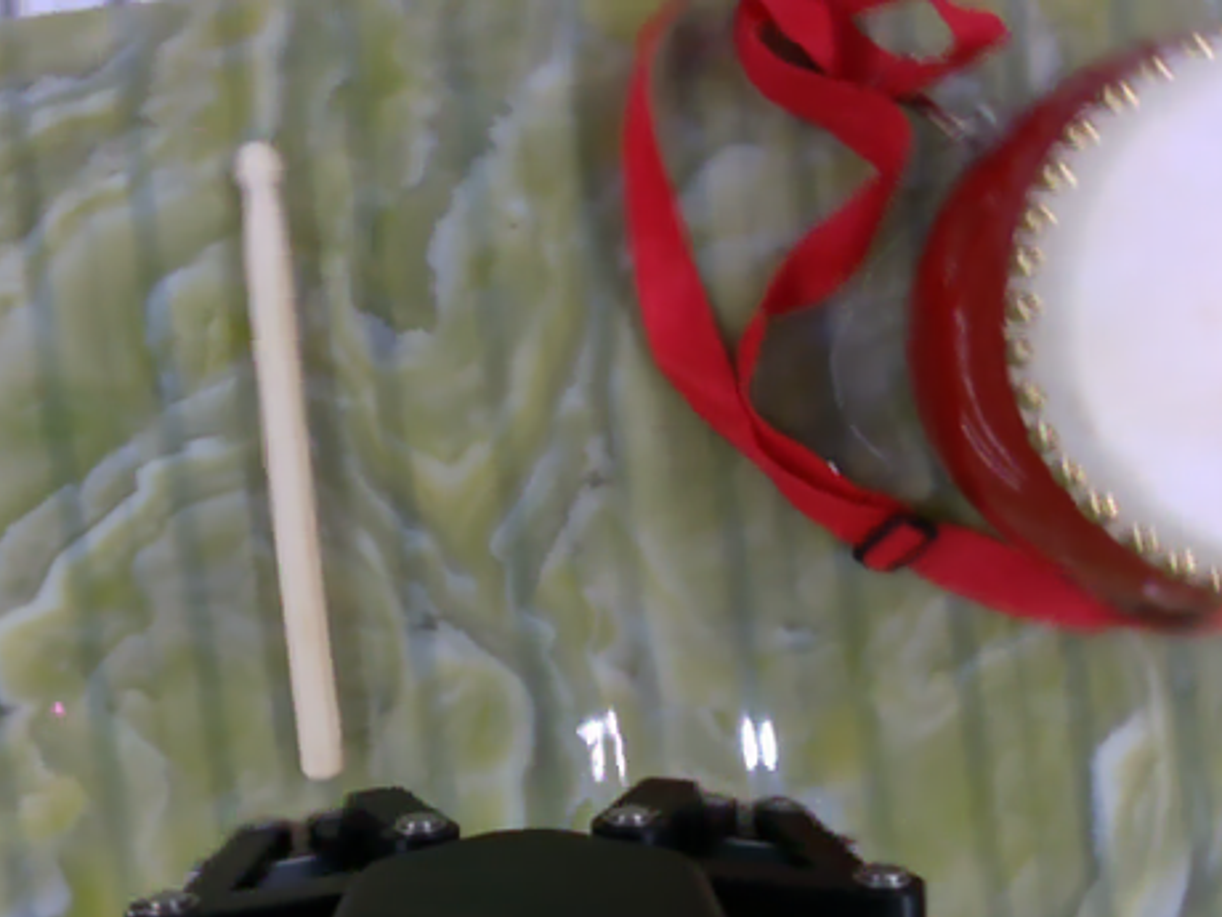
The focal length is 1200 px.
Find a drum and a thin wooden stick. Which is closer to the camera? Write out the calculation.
Drum: at (1140, 349), depth ≈ 33.3 cm
Thin wooden stick: at (261, 160), depth ≈ 42.8 cm
Depths: 33.3 < 42.8
Closer: drum
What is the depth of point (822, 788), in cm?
45.3
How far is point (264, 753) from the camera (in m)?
0.45
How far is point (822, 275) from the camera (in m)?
0.43
